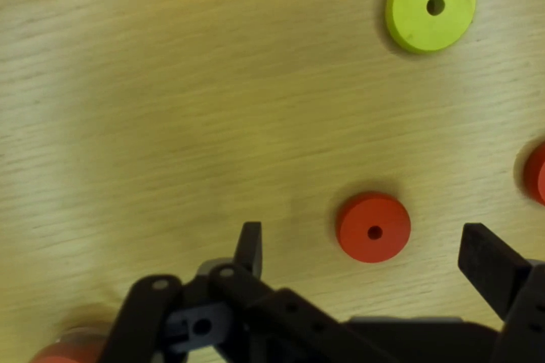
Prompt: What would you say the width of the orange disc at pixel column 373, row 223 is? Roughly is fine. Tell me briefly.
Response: Width-wise, the orange disc at pixel column 373, row 223 comes in at 0.04 meters.

